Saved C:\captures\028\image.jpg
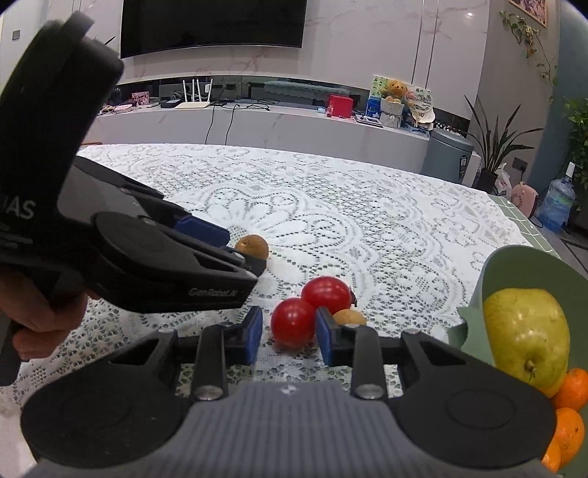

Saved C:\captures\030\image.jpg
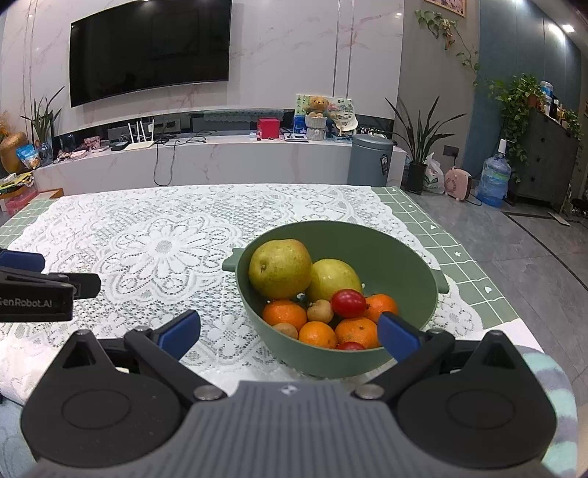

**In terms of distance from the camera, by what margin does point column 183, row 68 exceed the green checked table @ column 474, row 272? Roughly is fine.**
The depth offset of point column 183, row 68 relative to the green checked table @ column 474, row 272 is 39 inches.

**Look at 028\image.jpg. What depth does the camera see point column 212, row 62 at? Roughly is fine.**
Measured from the camera, point column 212, row 62 is 55 inches away.

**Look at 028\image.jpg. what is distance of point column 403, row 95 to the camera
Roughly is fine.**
Seen from the camera, point column 403, row 95 lies at a depth of 54 inches.

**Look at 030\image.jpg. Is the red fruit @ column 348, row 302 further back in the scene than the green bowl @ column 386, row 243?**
No

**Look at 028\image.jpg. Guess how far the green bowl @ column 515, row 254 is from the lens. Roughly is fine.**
Measured from the camera, the green bowl @ column 515, row 254 is 6 inches away.

